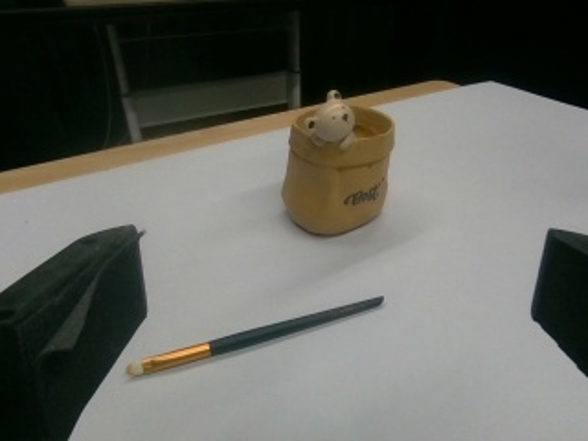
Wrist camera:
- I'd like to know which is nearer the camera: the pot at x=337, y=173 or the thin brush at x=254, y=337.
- The thin brush
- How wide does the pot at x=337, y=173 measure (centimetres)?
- Approx. 7.2 centimetres
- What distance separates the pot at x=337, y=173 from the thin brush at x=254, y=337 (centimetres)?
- Approx. 12.2 centimetres
